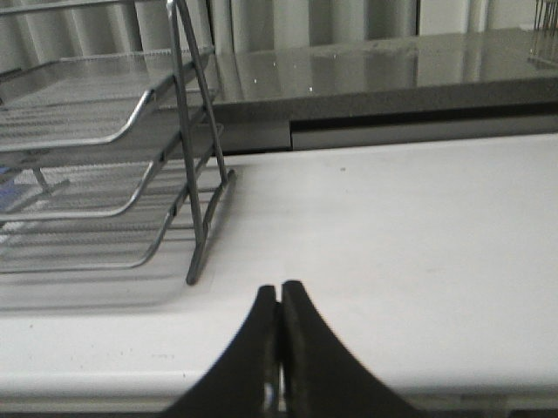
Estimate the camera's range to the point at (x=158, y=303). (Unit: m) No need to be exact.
about 0.42m
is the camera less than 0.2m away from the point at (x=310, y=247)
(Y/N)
N
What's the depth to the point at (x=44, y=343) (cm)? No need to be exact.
about 38cm
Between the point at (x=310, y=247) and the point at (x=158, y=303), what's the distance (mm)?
about 172mm
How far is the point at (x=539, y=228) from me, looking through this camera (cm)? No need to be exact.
about 48cm
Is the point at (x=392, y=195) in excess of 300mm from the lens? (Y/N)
Y
